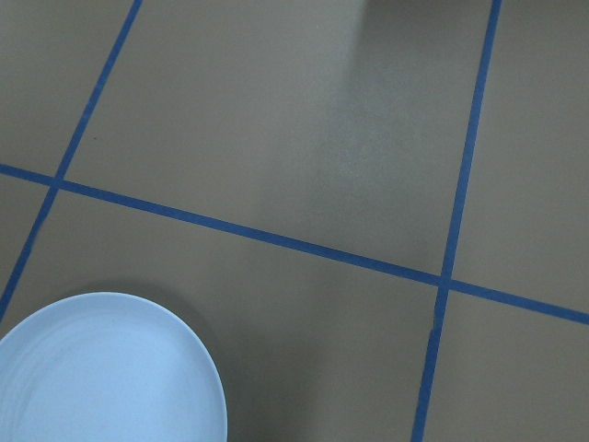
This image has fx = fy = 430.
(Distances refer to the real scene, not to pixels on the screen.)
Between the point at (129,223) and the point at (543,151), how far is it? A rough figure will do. A string stretched from the point at (543,151) to the point at (129,223) would measure 43 centimetres.
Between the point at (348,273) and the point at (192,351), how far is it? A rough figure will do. A string stretched from the point at (192,351) to the point at (348,273) would measure 16 centimetres.
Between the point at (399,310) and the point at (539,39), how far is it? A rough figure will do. A string stretched from the point at (539,39) to the point at (399,310) would measure 34 centimetres.
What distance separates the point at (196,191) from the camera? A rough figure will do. The camera sees the point at (196,191) at a depth of 44 centimetres.
